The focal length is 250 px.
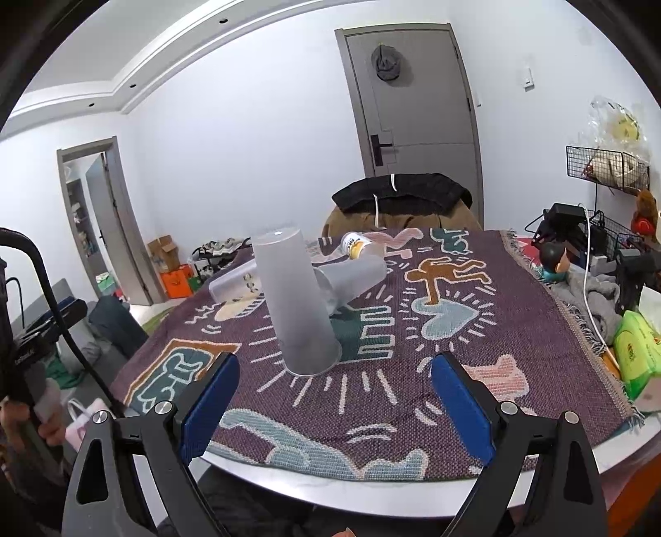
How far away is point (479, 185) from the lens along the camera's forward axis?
62.74 inches

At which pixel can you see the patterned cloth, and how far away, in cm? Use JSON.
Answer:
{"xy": [455, 339], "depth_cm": 32.1}

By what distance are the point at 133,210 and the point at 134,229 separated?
21.7 centimetres

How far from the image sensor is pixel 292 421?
25.7 cm

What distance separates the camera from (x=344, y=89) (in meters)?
1.443

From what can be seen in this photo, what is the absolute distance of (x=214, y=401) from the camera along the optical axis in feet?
0.262

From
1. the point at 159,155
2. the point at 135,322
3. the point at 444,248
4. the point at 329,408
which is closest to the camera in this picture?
the point at 329,408

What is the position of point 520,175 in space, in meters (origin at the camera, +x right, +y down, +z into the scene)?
(0.970, -0.566, 0.973)

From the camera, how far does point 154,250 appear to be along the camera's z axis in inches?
89.63

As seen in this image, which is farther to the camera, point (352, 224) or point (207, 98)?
point (207, 98)

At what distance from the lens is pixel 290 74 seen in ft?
4.671

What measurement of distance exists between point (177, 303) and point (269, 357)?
2.635m

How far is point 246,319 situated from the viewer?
0.475m

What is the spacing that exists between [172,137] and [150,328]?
6.175ft

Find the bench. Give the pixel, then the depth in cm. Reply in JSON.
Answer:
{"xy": [413, 494], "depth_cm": 16.1}

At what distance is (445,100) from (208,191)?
6.881 ft

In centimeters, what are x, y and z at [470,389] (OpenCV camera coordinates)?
(4.8, 3.7, 7.6)

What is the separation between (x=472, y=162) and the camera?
152.1 cm
